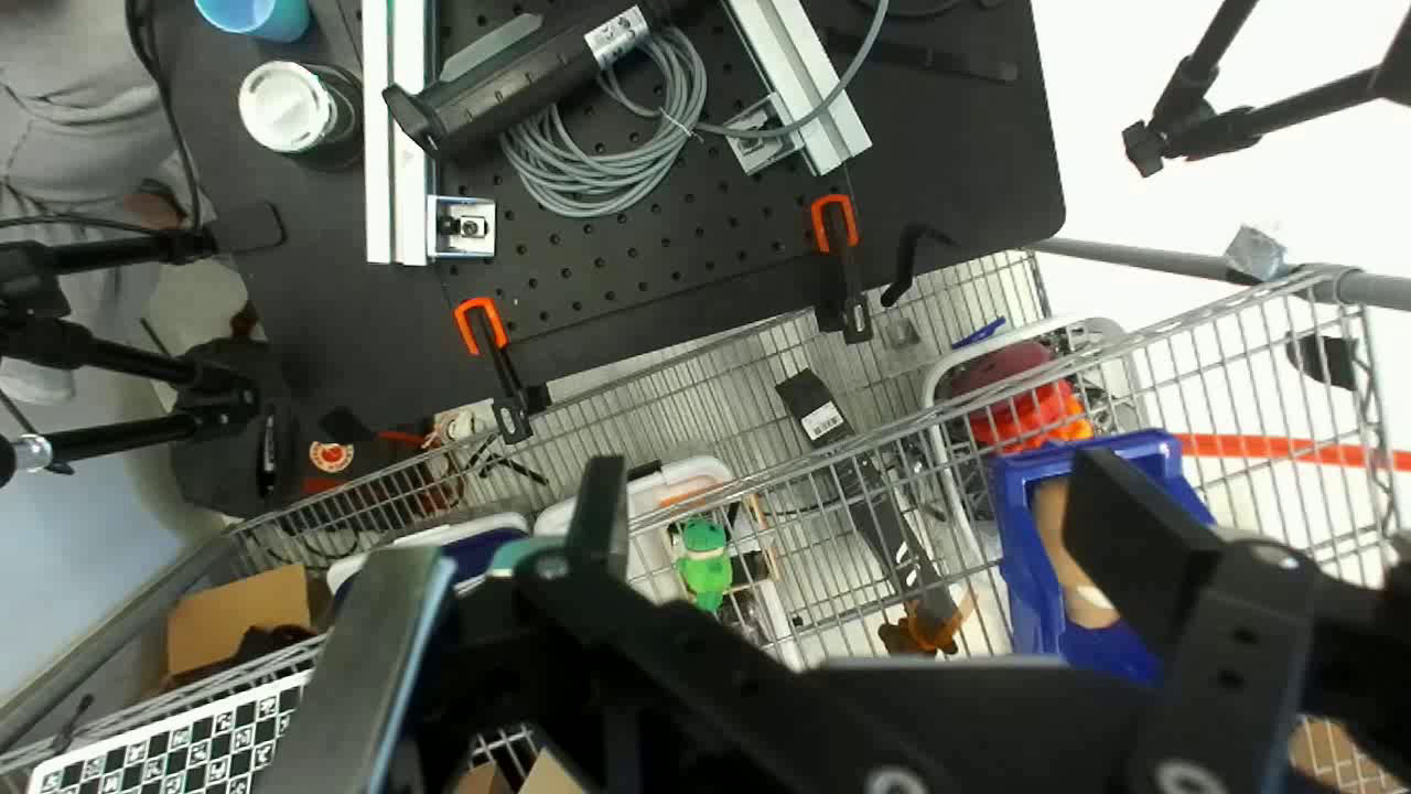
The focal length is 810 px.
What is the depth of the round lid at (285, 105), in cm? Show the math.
True size ≈ 5.6 cm
Edges: (254, 137), (315, 76)
Size in pixels = √((315 - 254)² + (137 - 76)²) = 86 px
Depth = focal length · true size / size in pixels = 810 · 5.6 / 86 = 52.7 cm
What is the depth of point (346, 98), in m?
0.555
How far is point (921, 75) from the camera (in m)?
0.587
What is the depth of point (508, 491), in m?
1.384
